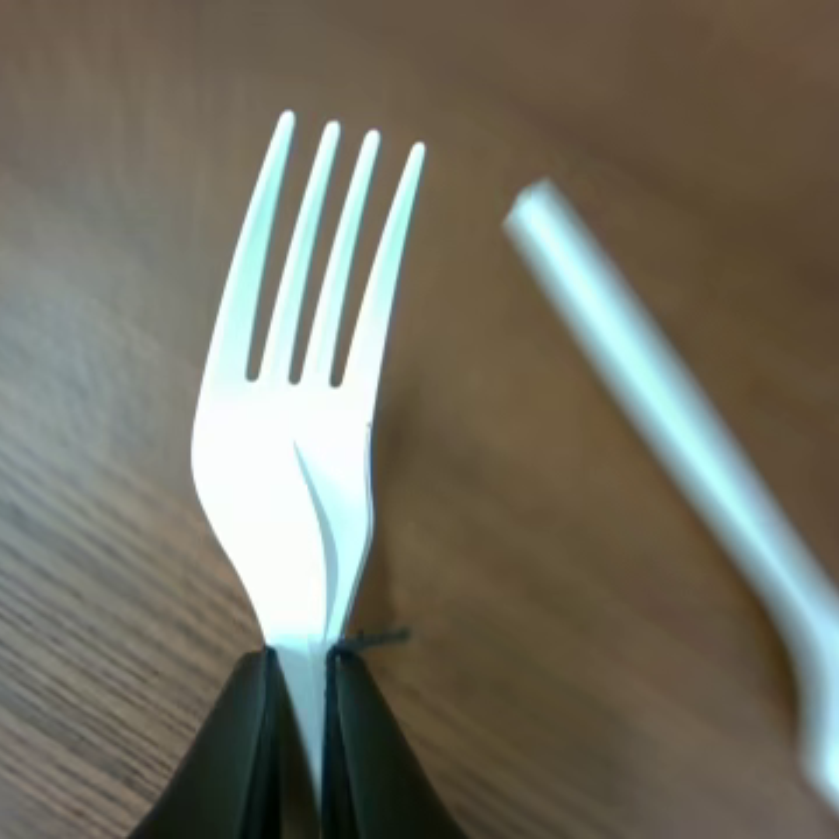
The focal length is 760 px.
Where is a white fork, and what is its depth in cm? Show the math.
Location: (278, 427)
Edge pixels: (195, 438), (370, 462)
Size in the image = √((370 − 195)² + (462 − 438)²) = 177 px
Actual size ≈ 3.4 cm
Depth = focal length × actual size ÷ size in the image = 760 × 3.4 ÷ 177 = 14.6 cm
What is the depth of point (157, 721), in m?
0.135
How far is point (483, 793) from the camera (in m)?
0.137
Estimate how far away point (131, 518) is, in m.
0.142
